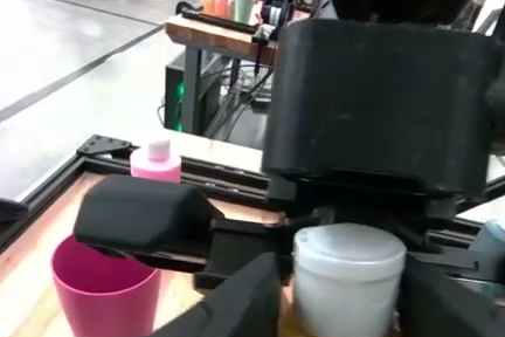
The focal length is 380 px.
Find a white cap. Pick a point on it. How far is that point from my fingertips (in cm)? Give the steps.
Where the fingertips would meet: at (336, 278), depth ~ 11.0 cm
White cap: at (350, 255), depth ~ 8.8 cm
Forward = object depth - fingertip depth = 8.8 - 11.0 = -2.2 cm
Right of the fingertips ~ 0.1 cm
Down from the fingertips ~ -0.9 cm
Straight-line distance = sqrt(forward**2 + right**2 + down**2) = sqrt((-2.2)**2 + 0.1**2 + (-0.9)**2) = 2.4 cm
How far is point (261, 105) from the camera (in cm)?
251.8
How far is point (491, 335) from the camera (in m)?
0.062
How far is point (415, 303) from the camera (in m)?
0.088
